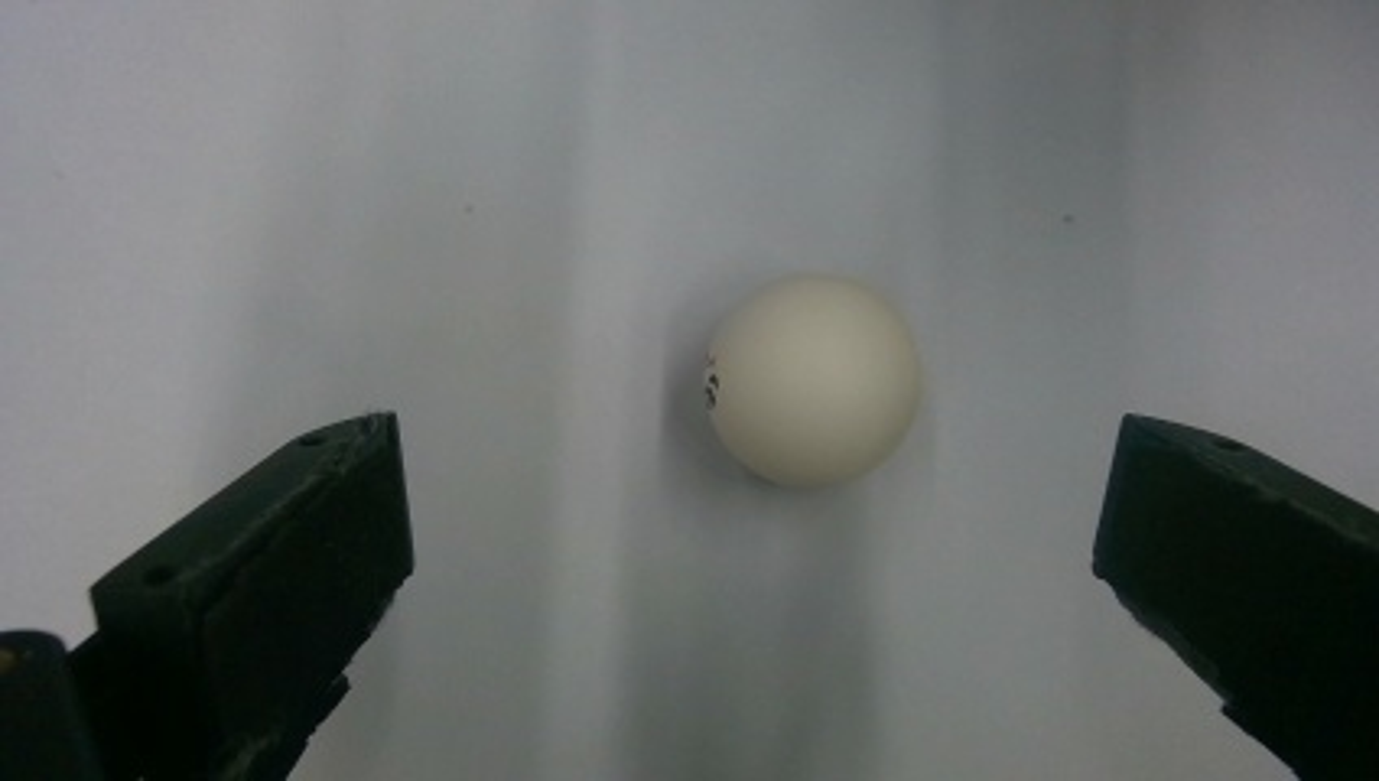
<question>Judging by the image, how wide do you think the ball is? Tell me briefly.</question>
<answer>About 3.8 centimetres across.</answer>
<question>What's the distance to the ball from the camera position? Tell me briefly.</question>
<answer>Depth: 11.9 centimetres.</answer>
